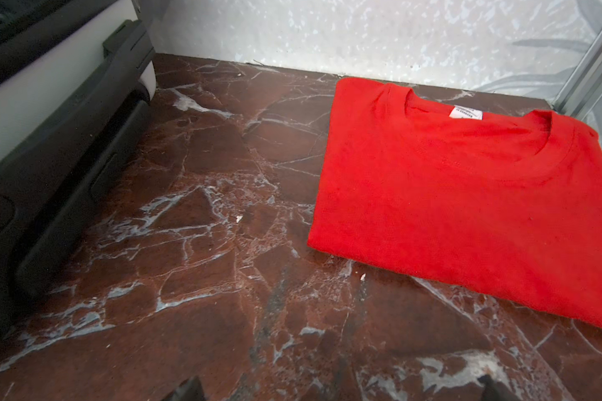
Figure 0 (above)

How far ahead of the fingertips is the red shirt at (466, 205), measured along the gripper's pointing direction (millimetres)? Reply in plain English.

The approach depth from the fingertips to the red shirt at (466, 205) is about 148 mm.

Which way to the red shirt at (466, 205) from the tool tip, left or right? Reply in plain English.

Compared with the jaws, the red shirt at (466, 205) is off to the right.

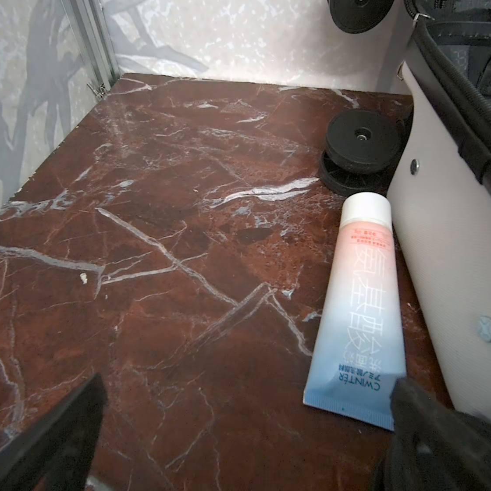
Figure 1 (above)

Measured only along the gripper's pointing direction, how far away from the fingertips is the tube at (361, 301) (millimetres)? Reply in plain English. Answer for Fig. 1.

Along the gripper's pointing direction, the tube at (361, 301) lies ahead of the fingertips by 71 mm.

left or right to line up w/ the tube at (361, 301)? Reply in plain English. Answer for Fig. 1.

To grasp the tube at (361, 301), the jaws have to slide right.

